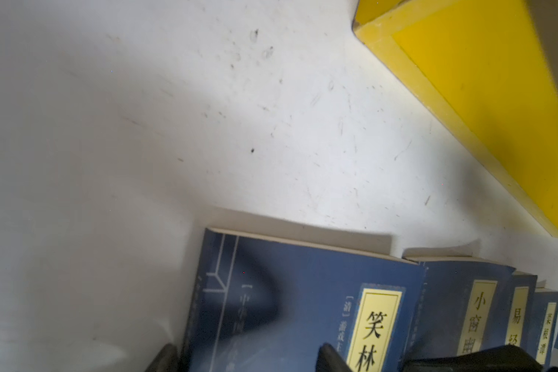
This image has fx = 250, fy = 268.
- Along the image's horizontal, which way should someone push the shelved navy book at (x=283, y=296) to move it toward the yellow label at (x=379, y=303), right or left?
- Right.
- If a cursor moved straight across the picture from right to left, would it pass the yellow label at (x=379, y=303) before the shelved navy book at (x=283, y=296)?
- Yes.
